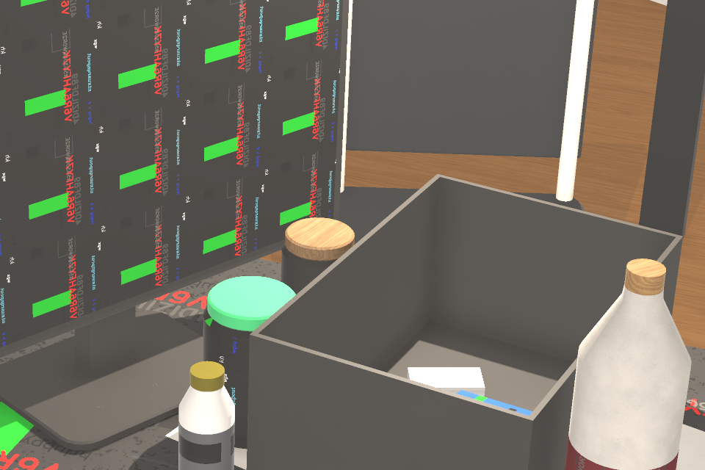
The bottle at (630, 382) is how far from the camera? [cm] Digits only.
142
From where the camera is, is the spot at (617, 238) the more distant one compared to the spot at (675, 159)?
No.
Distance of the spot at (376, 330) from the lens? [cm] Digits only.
183
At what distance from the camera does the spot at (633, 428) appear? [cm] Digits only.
143
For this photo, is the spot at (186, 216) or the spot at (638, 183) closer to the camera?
spot at (186, 216)
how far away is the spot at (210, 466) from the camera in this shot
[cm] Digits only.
163
